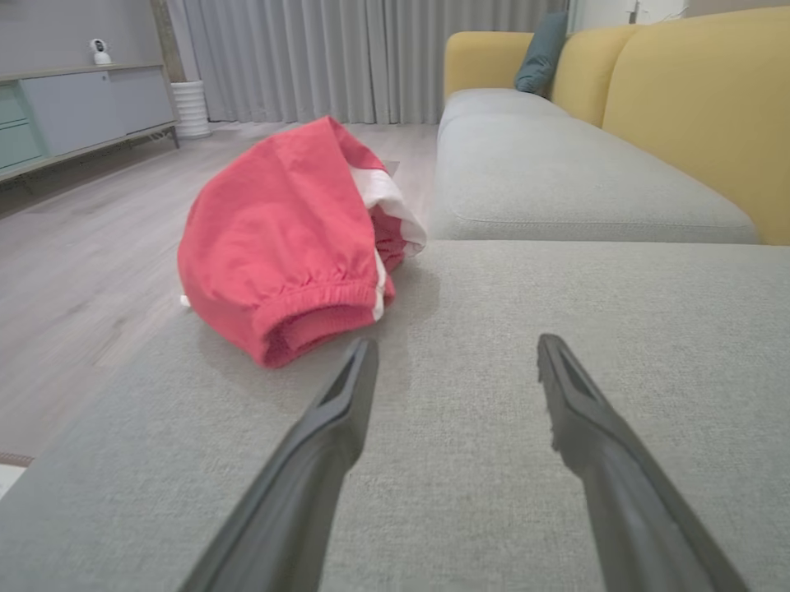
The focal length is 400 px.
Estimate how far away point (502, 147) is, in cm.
96.6
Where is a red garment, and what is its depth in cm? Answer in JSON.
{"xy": [303, 228], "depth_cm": 27.8}
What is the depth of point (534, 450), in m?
0.223
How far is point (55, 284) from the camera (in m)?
1.116
